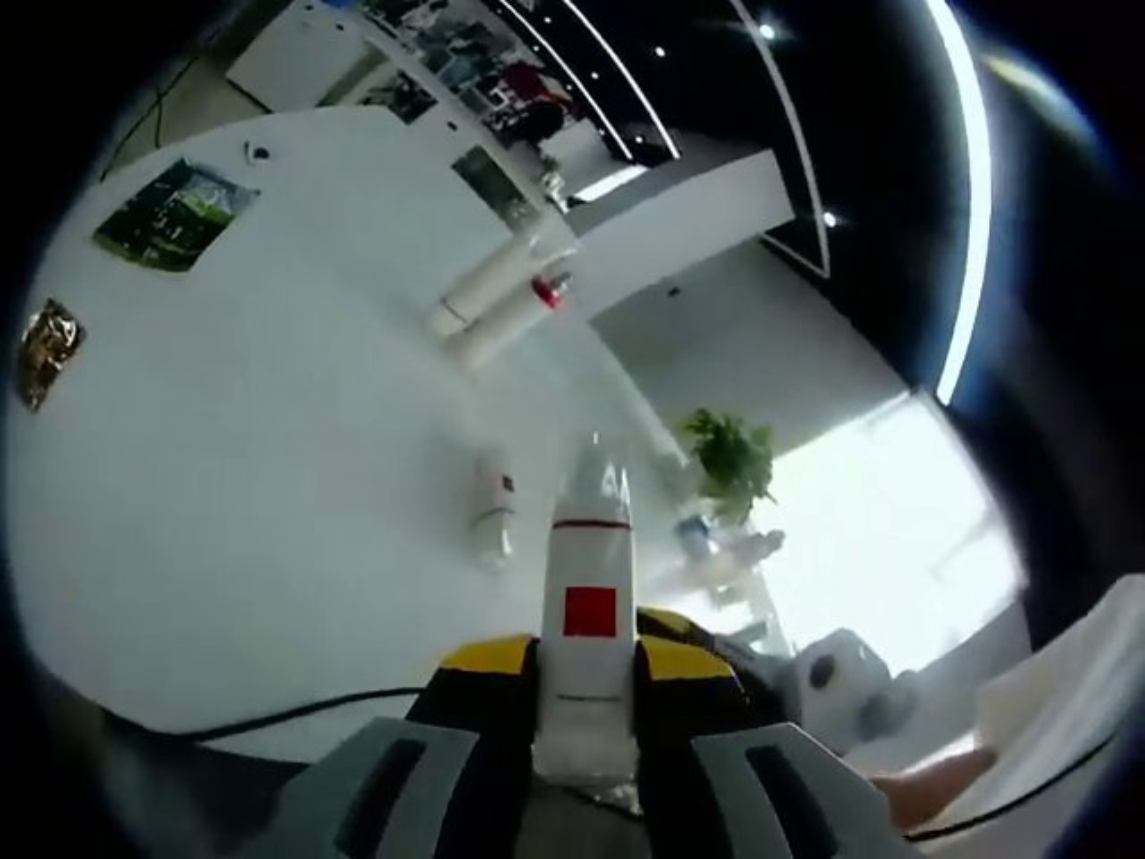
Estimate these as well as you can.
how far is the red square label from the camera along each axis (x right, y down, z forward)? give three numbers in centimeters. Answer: [-0.1, 4.3, 10.2]
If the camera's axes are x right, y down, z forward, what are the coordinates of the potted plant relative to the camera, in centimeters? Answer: [41.4, -6.3, 109.0]
